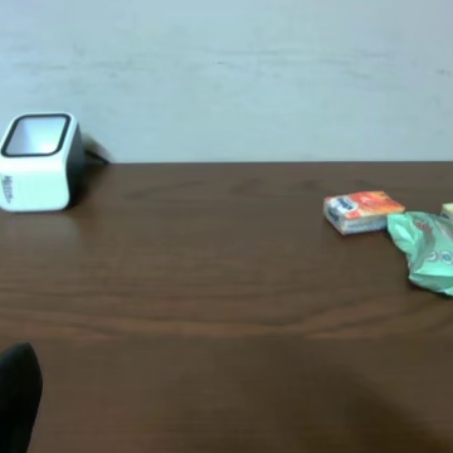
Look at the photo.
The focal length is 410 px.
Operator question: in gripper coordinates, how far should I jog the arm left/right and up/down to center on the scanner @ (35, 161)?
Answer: Shift 22.8 cm to the left and 5.2 cm down.
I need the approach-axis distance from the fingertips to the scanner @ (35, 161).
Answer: 36.6 cm forward.
